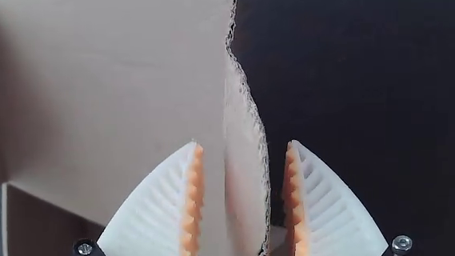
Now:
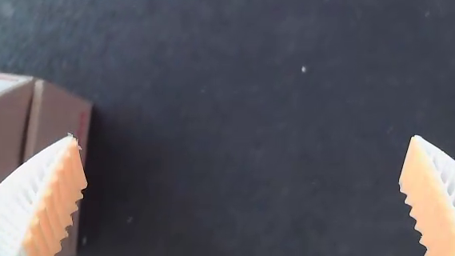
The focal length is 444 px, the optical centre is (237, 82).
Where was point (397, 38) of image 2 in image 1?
out of view
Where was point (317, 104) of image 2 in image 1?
out of view
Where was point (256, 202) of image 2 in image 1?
out of view
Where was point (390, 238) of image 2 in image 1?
out of view
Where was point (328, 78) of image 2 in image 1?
out of view
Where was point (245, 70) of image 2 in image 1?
out of view
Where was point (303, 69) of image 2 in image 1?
out of view
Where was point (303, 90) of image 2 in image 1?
out of view
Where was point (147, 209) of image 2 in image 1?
out of view
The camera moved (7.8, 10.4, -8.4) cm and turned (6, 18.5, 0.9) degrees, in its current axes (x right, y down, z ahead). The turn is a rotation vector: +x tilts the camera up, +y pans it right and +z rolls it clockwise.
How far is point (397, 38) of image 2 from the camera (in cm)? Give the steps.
Match in image 1: out of view, so can't triangulate
Depth ≈ 33.2 cm
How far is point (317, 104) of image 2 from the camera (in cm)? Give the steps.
Match in image 1: out of view, so can't triangulate
Depth ≈ 32.3 cm
